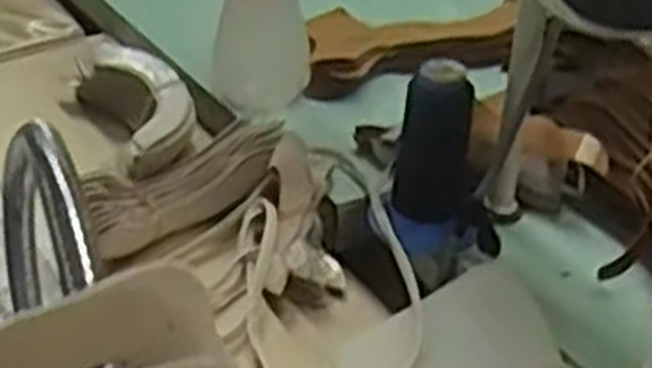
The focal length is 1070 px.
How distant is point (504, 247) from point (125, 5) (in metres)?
0.757

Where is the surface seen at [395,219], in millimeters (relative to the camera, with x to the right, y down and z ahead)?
(43, 22, 678)

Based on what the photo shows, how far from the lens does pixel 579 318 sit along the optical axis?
2.022 feet

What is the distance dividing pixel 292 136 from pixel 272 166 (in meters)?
0.024

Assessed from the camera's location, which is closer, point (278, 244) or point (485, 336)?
point (485, 336)

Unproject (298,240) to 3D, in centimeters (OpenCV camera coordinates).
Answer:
(-1.7, 3.6, 67.8)

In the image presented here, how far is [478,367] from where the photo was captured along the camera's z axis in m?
0.597

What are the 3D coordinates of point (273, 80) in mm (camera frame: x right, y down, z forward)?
(-39, -78, 802)

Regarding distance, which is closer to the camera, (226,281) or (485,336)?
(485,336)

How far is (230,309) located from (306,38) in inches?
9.99

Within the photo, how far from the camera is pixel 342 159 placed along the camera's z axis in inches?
28.53

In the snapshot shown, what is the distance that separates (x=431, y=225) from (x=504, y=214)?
5.2 centimetres

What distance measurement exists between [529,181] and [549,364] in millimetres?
139

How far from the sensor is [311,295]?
0.663 metres

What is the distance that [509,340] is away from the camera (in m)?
0.603

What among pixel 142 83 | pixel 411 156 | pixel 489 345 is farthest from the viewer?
pixel 142 83

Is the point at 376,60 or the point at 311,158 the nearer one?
the point at 311,158

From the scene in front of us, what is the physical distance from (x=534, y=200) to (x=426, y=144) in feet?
0.288

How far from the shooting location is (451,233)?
663mm

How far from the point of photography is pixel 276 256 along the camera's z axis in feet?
2.210

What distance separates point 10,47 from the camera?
3.033ft

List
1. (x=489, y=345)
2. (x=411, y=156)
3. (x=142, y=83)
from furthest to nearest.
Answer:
(x=142, y=83), (x=411, y=156), (x=489, y=345)

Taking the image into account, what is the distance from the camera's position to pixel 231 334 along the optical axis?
0.636m
